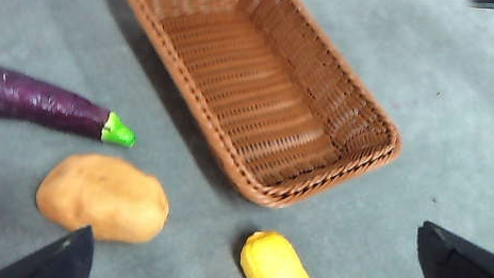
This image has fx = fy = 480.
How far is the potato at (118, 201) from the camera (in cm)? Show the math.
Real size ~ 9.2 cm
Endpoints: (44, 178), (166, 217)
Apparent size = sqrt((166 - 44)**2 + (217 - 178)**2) = 128 px
Distance = focal length * real size / apparent size = 480 * 9.2 / 128 = 34.5 cm
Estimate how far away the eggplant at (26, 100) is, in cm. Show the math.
Real size ~ 3.5 cm
Endpoints: (22, 120), (31, 78)
Apparent size = sqrt((31 - 22)**2 + (120 - 78)**2) = 43 px
Distance = focal length * real size / apparent size = 480 * 3.5 / 43 = 39.1 cm
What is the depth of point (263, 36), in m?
0.593
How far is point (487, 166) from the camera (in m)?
0.614
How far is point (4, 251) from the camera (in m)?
0.350
